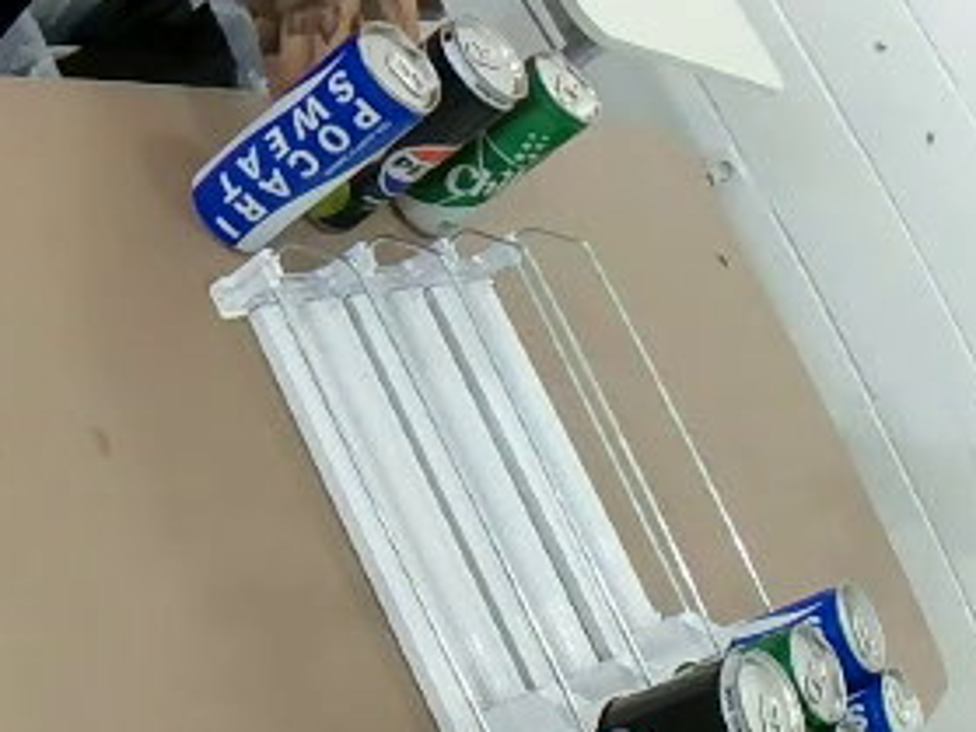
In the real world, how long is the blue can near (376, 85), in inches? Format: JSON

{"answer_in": 5.3}

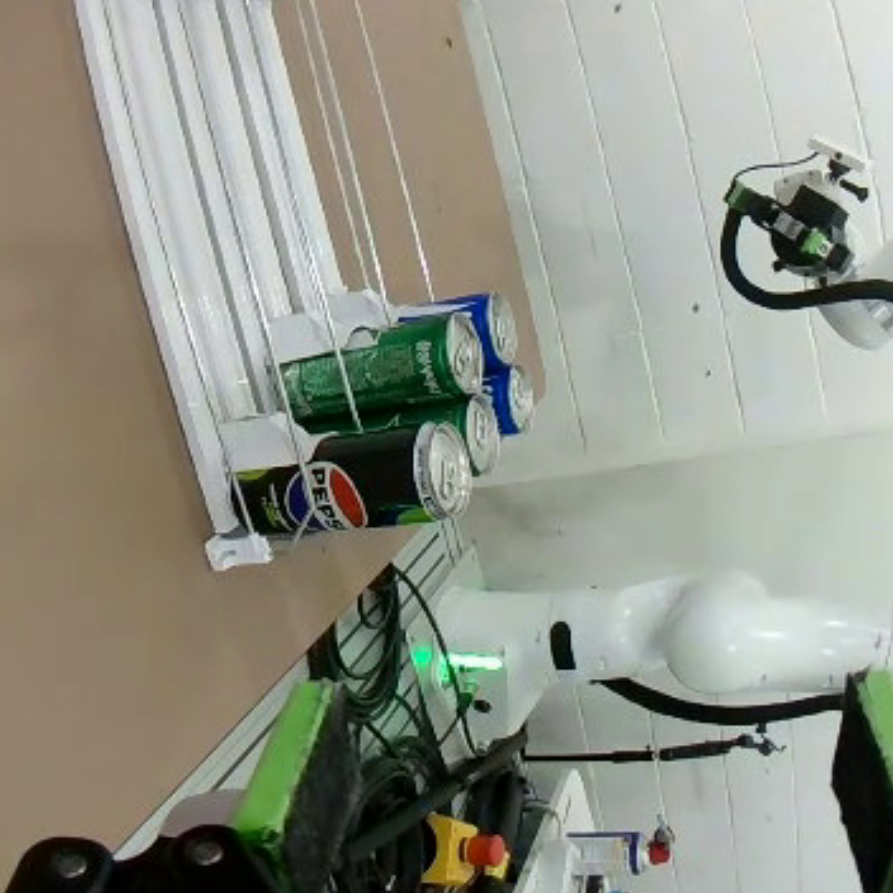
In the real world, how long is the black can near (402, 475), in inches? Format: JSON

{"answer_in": 5.3}

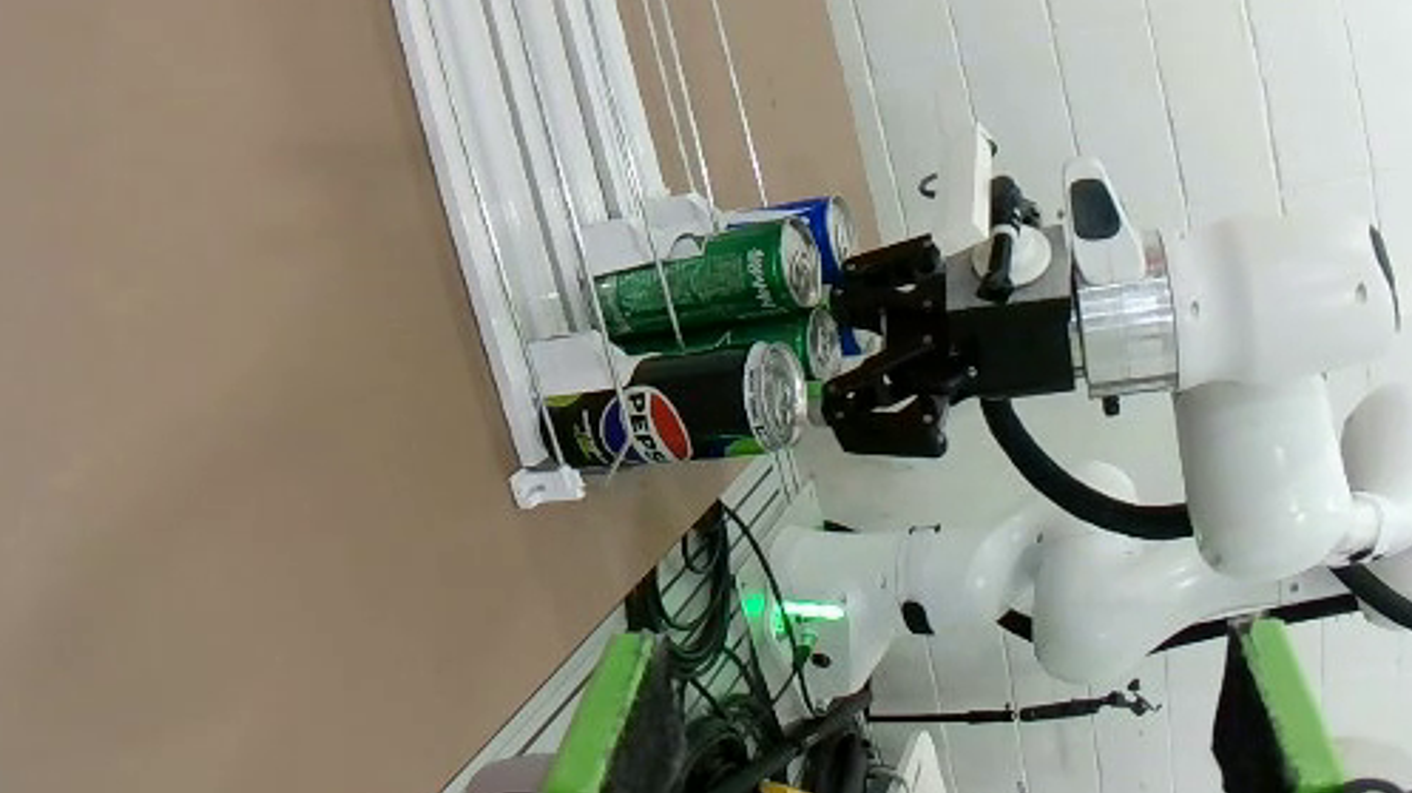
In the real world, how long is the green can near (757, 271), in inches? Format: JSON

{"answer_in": 5.1}

